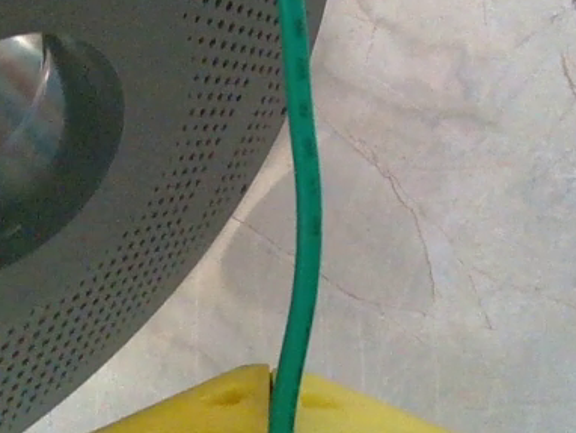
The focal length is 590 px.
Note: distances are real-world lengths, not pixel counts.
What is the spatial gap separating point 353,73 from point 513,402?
11.4 cm

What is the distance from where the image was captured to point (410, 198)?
189 mm

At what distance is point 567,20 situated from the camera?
0.19 metres

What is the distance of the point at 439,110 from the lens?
0.19 metres

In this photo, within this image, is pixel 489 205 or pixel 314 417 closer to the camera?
pixel 314 417

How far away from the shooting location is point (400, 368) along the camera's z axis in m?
0.18

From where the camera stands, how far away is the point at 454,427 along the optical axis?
0.560 ft

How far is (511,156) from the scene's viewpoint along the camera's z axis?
18.2 cm

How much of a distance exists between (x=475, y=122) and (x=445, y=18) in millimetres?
40

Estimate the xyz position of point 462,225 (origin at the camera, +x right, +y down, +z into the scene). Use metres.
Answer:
(0.053, 0.003, 0.182)

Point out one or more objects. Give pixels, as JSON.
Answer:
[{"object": "black perforated spool", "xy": [14, 36]}]

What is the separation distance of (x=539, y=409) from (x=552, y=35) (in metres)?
0.11

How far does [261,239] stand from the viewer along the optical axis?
203 mm

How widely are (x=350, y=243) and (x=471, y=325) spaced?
43 mm

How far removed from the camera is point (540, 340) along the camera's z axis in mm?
168

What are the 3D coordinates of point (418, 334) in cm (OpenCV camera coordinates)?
(3.8, 3.4, 17.9)

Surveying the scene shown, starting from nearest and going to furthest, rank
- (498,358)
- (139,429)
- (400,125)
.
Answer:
1. (139,429)
2. (498,358)
3. (400,125)

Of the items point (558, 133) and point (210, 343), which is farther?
point (210, 343)
